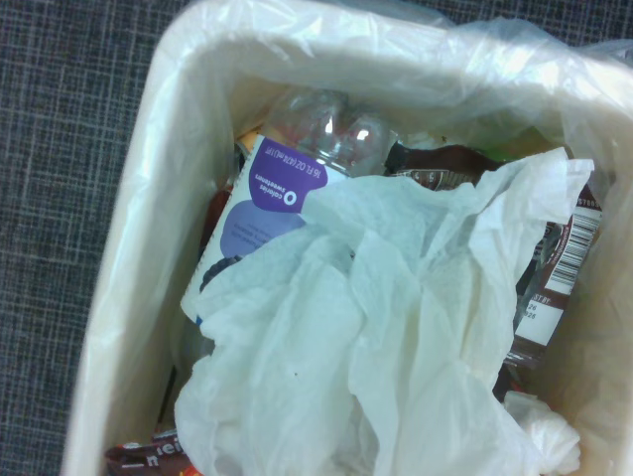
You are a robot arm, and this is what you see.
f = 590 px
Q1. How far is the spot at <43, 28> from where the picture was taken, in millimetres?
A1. Around 611 millimetres.

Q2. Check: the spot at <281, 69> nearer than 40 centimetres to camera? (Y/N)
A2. Y

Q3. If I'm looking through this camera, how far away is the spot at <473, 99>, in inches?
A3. The depth is 10.1 inches.

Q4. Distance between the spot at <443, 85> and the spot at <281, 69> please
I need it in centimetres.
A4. Close to 7.1 centimetres.

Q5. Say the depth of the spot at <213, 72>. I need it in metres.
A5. It's about 0.255 metres away.

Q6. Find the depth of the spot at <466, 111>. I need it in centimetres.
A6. Its depth is about 26.8 centimetres.

